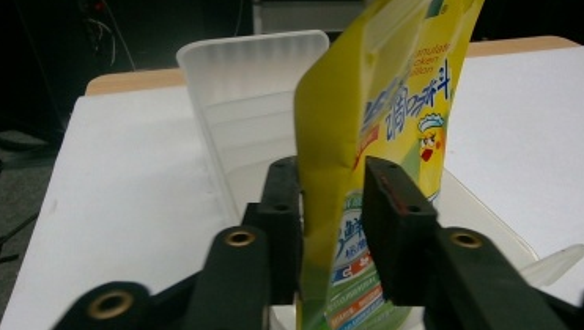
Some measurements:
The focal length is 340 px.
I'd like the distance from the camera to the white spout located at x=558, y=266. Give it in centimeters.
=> 22.1
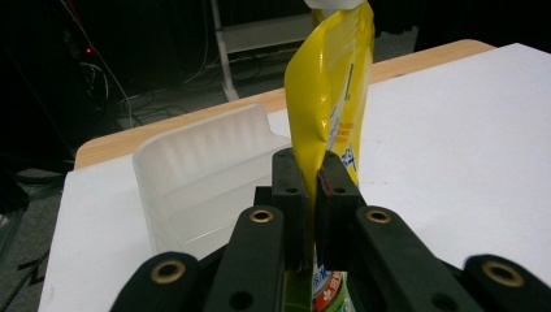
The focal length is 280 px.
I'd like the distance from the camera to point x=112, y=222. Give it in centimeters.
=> 29.2
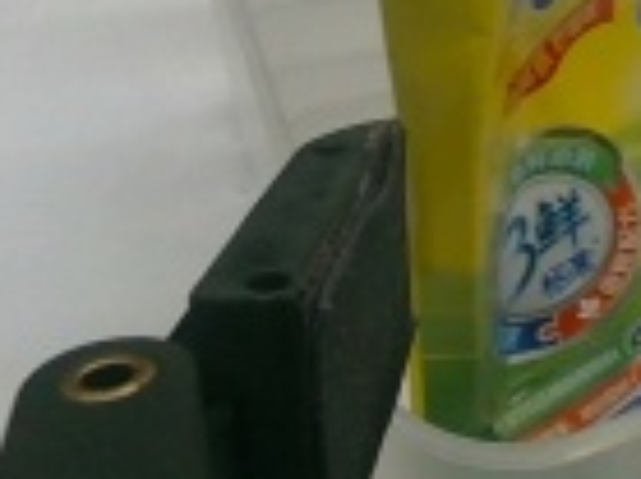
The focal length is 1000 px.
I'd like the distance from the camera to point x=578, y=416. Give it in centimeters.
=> 18.1
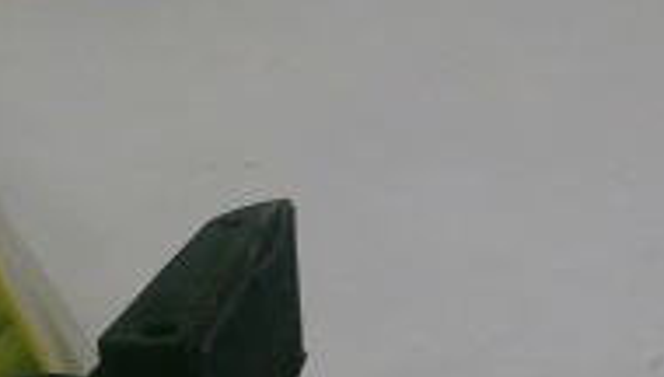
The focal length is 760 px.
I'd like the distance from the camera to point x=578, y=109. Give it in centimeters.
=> 30.1
